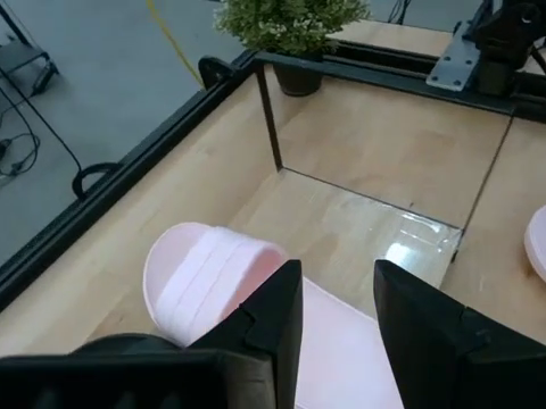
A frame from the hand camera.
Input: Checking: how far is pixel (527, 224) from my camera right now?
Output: approximately 14.1 inches
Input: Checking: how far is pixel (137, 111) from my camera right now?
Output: approximately 86.2 inches
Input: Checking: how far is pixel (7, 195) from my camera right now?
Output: approximately 75.4 inches
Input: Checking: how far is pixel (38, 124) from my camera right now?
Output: approximately 90.0 inches
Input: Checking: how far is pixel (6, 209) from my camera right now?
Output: approximately 73.0 inches
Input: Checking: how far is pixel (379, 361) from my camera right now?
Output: approximately 9.5 inches
